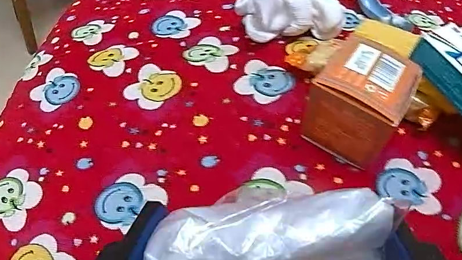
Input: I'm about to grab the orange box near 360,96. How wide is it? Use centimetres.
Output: 4.4 cm
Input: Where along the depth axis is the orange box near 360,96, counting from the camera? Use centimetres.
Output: 15.7 cm
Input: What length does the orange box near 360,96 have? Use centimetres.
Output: 6.3 cm
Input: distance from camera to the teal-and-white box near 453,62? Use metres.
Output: 0.170 m
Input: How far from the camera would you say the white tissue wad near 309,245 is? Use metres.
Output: 0.087 m
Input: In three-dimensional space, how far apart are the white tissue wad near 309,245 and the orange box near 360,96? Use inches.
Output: 3.4 in
